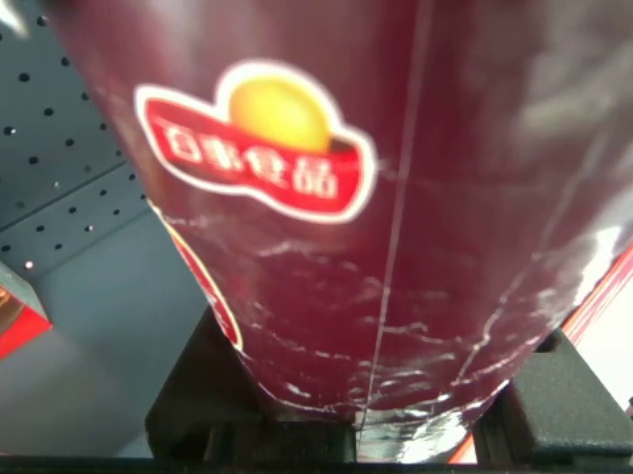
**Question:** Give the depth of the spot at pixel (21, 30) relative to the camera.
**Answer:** Roughly 237 millimetres from the viewpoint.

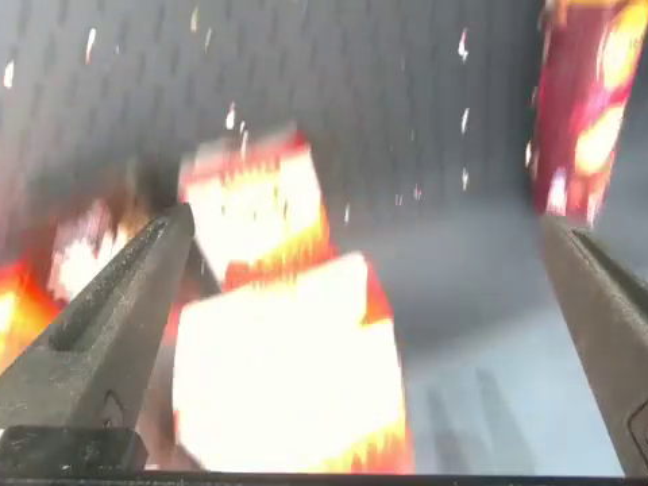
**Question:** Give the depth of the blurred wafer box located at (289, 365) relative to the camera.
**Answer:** Roughly 191 millimetres from the viewpoint.

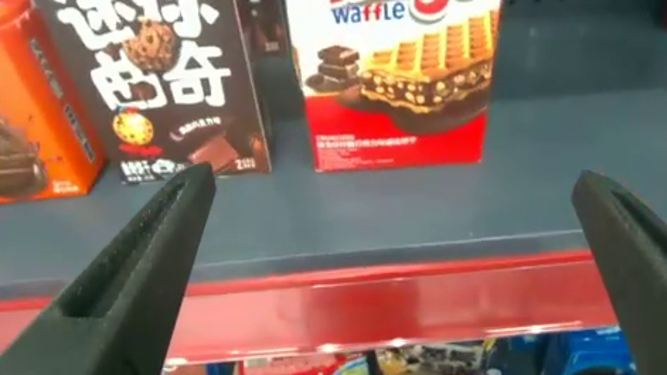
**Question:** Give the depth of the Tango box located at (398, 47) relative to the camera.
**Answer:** Roughly 226 millimetres from the viewpoint.

